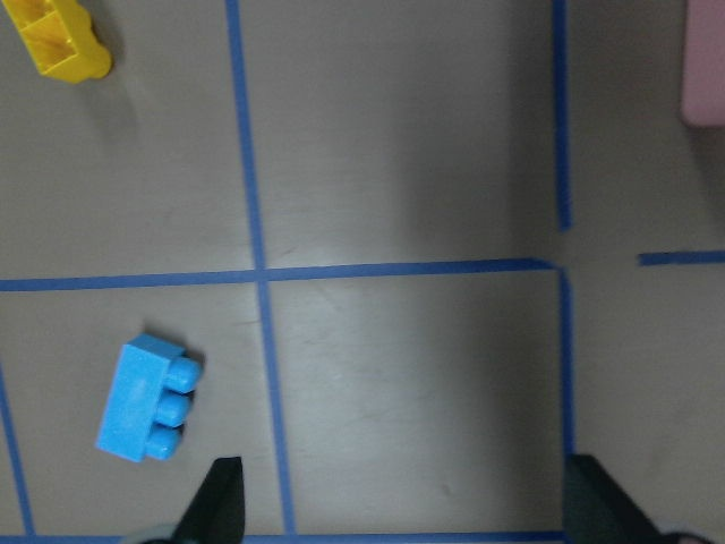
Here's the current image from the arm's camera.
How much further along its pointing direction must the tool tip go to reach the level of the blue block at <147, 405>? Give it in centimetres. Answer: 25.1 centimetres
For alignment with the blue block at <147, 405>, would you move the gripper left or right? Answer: Left
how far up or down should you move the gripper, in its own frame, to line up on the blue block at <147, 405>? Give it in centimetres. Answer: 7.6 centimetres down
